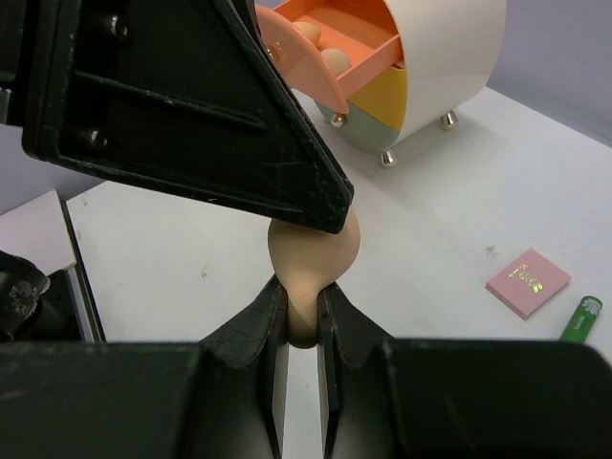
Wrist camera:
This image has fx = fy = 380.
How wide is the pink square located at (x=528, y=283), so I know how far to open the claw? Report lengths in cm. Reply in plain English.
=> Approximately 5.1cm.
